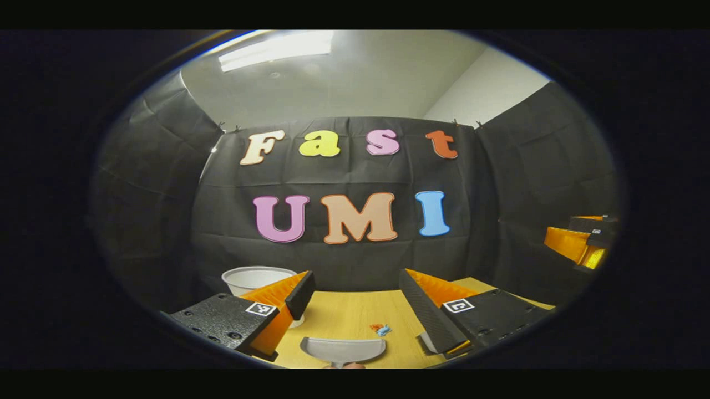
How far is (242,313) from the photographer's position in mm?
55

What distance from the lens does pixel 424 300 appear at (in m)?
0.088

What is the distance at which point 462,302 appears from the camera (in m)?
0.065

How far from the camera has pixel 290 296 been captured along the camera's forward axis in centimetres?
9.2

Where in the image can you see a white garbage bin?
[257,279]

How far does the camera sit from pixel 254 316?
0.184 ft

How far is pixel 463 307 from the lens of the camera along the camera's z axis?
60 millimetres

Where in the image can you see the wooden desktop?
(349, 316)

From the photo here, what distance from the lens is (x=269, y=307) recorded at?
0.068m

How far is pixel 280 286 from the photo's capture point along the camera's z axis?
0.111m

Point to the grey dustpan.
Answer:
(342, 350)
